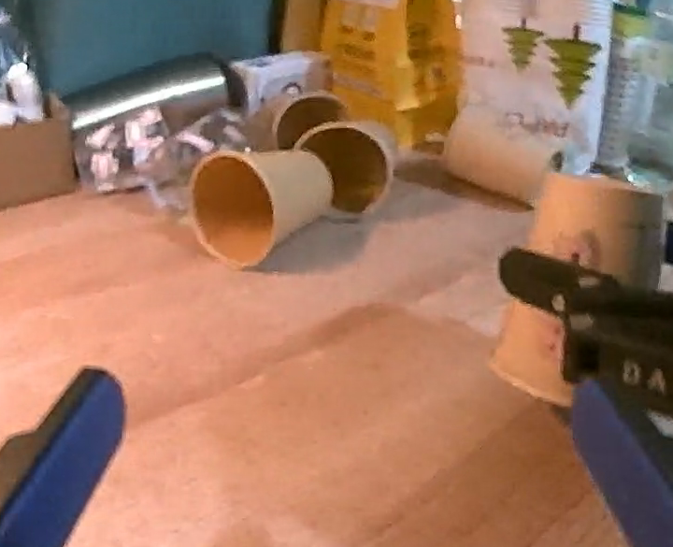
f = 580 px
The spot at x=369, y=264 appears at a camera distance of 36.7 centimeters.
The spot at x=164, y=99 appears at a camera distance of 46.5 centimeters.
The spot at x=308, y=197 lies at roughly 36.7 centimeters from the camera.
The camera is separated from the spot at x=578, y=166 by 50.0 centimeters.
